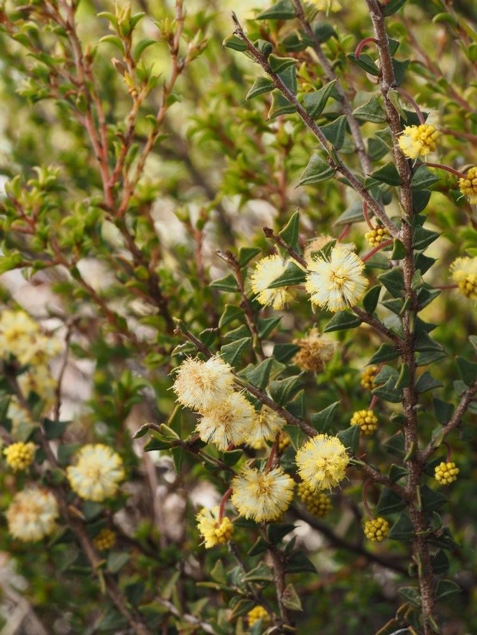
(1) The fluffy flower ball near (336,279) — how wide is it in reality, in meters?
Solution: Probably around 0.011 m.
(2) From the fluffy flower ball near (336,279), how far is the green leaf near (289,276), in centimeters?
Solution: About 0.9 cm apart.
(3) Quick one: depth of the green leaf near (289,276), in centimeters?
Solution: Roughly 17.5 cm from the viewpoint.
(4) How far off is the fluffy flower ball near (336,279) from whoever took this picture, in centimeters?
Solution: The fluffy flower ball near (336,279) sits about 17.2 cm away.
